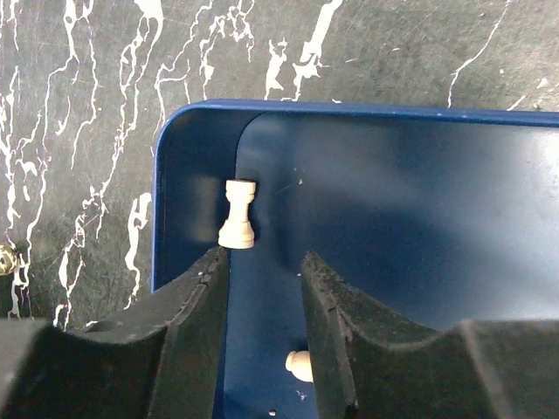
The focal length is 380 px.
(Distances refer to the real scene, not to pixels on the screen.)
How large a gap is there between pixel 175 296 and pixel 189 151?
70 mm

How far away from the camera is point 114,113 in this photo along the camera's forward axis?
219mm

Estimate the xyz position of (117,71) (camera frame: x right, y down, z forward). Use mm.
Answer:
(-93, -79, 213)

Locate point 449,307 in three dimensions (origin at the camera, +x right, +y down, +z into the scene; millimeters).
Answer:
(68, 39, 152)

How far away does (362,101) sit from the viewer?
157 millimetres

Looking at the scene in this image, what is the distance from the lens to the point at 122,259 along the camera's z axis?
23.4 centimetres

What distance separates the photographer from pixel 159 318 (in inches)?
3.12

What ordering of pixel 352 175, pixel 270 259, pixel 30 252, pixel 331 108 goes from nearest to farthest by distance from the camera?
pixel 331 108, pixel 352 175, pixel 270 259, pixel 30 252

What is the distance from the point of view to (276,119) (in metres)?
0.173

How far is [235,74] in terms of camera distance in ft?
0.593

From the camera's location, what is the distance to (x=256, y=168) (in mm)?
180

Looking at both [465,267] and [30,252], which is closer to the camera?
[465,267]

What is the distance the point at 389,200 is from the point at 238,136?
0.075 m

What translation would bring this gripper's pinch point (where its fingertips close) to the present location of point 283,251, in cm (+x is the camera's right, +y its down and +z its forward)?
(0.9, 0.1, 3.2)

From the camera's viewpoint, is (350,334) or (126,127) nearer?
(350,334)

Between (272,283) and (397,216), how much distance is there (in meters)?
0.068

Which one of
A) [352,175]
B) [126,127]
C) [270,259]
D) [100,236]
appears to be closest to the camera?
[352,175]

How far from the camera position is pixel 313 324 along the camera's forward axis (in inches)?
4.06

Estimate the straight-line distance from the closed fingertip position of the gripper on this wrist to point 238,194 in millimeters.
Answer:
38

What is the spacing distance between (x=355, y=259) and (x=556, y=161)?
0.081m

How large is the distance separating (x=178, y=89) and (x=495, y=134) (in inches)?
5.81

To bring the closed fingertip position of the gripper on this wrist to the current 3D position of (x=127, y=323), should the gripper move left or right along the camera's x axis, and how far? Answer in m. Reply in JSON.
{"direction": "left", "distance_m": 0.023}

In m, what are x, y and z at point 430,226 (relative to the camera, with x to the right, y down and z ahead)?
(0.059, 0.007, 0.150)

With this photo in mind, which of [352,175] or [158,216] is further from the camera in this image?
[352,175]

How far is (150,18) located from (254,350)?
7.22 inches

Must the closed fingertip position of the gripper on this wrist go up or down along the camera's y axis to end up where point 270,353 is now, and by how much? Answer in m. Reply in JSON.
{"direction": "down", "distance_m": 0.054}

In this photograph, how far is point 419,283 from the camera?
155mm
